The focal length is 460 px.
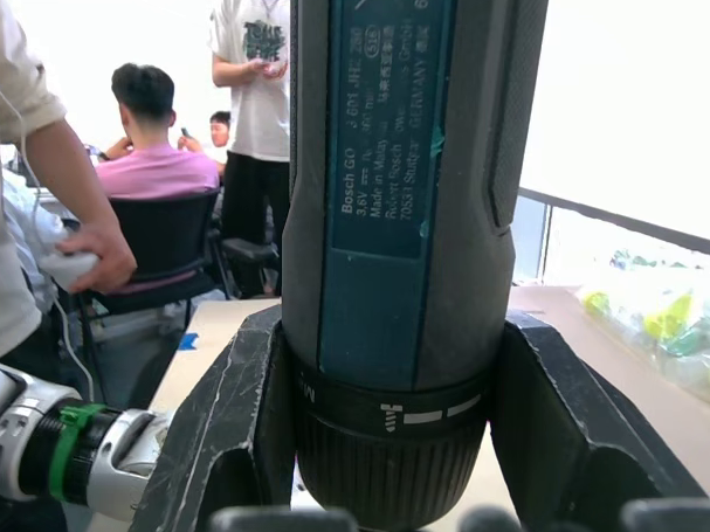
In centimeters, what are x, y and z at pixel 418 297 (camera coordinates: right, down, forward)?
(0.9, 0.4, 6.6)

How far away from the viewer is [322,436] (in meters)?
0.08

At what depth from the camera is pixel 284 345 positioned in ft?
0.26

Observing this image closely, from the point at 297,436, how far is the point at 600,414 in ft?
0.16

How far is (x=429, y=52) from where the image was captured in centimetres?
5.7

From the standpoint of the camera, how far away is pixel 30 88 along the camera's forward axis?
620mm

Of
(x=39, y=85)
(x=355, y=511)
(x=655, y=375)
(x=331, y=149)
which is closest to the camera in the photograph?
(x=331, y=149)

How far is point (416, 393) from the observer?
0.07 metres

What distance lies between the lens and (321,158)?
64 millimetres

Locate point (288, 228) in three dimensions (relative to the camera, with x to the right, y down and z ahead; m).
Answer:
(-0.010, -0.006, 0.072)

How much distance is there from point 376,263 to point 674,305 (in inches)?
21.54

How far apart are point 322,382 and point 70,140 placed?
0.76m

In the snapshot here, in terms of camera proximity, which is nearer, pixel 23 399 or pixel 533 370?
pixel 533 370

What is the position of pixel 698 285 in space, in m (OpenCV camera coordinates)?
(0.397, 0.023, 0.524)

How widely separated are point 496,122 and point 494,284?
23 mm

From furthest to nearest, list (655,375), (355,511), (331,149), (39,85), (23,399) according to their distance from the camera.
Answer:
(39,85) > (655,375) > (23,399) > (355,511) > (331,149)

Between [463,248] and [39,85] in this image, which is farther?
[39,85]

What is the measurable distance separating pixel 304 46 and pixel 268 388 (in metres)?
0.05

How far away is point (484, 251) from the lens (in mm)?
65

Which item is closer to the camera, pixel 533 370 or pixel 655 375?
pixel 533 370

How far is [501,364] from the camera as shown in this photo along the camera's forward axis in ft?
0.26

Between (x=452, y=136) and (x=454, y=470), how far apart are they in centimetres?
5.8

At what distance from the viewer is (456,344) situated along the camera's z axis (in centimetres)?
6.9
